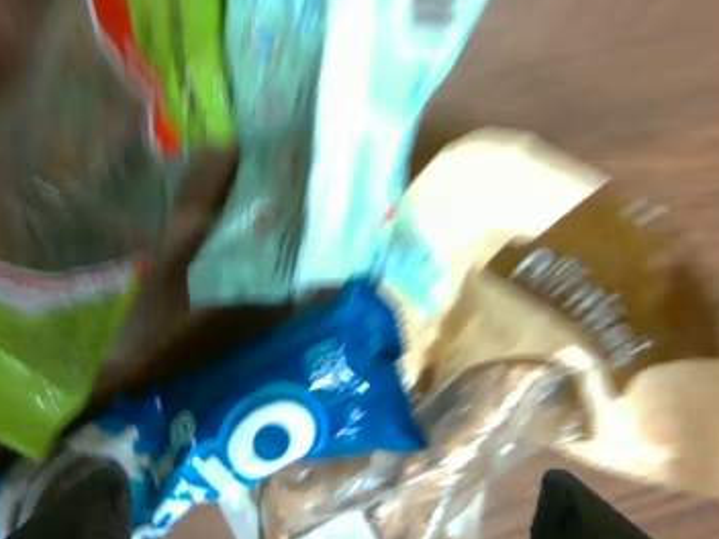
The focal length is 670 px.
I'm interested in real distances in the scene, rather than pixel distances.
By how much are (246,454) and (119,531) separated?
0.108m

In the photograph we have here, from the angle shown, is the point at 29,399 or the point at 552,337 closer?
the point at 29,399

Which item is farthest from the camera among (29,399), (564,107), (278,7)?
(564,107)

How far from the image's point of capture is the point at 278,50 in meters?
0.173

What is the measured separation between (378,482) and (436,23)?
0.138 m

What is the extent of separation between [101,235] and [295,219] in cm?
5.3

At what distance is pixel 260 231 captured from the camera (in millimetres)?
200

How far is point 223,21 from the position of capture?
0.588 feet

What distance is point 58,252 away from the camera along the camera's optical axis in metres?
0.161

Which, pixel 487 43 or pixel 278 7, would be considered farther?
pixel 487 43

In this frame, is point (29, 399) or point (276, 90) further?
point (29, 399)

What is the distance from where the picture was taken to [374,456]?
207 millimetres

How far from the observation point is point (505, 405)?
0.221 m

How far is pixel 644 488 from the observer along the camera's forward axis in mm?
312

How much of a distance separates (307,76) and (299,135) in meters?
0.016

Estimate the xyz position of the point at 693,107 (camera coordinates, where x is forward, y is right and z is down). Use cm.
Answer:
(23.8, 11.7, -5.7)

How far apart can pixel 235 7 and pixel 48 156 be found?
0.062 meters

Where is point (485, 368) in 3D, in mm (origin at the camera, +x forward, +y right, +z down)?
(225, 42, 33)

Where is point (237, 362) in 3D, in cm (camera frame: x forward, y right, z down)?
(21.5, -4.0, 3.0)

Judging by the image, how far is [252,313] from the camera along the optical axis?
237 mm

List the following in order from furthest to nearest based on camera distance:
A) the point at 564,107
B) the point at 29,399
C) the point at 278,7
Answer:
the point at 564,107, the point at 29,399, the point at 278,7

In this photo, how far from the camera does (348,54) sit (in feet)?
0.559
